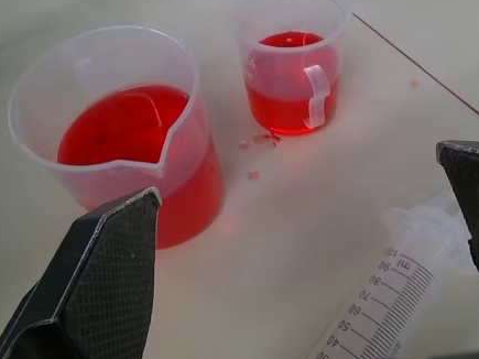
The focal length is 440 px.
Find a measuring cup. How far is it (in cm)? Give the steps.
Location: (281, 56)
Edges: (240, 51), (341, 51)
Size in pixels = 341 − 240 = 101 px
Real size ≈ 6.3 cm
Distance from the camera = focal length × real size ÷ size in pixels = 440 × 6.3 ÷ 101 = 27.4 cm
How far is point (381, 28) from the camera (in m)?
0.370
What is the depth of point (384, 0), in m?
0.390
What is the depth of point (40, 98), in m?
0.223
